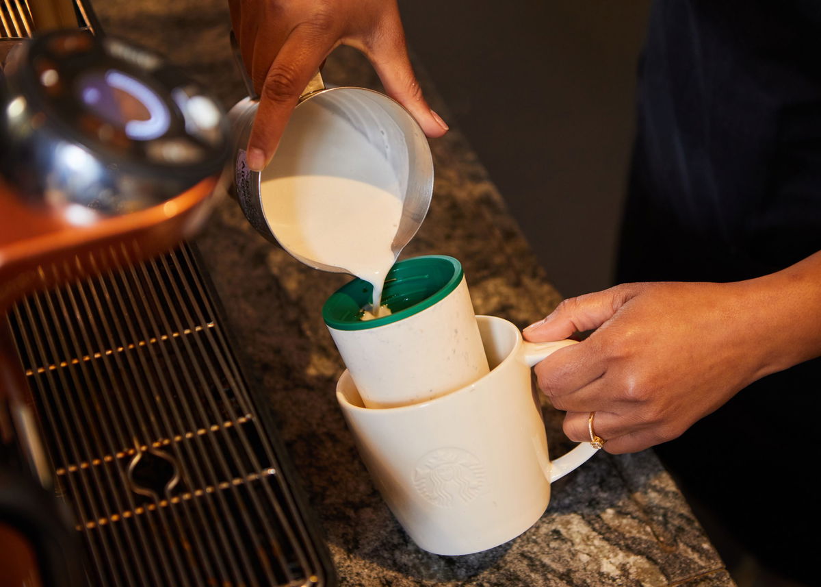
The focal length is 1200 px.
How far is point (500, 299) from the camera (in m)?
0.793
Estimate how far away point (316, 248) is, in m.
0.681
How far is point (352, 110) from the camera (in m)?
0.673
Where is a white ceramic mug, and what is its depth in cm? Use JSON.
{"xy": [464, 451], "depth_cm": 59.6}
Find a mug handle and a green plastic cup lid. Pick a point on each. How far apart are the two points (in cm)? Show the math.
Mug handle: at (582, 447), depth ≈ 64.2 cm
Green plastic cup lid: at (395, 292), depth ≈ 67.7 cm
Gap in the image plane ≈ 12.9 cm
Depth gap = 67.7 - 64.2 = 3.5 cm
Total distance = sqrt(gap in the image plane^2 + depth gap^2) = sqrt(12.9^2 + 3.5^2) = 13.4 cm
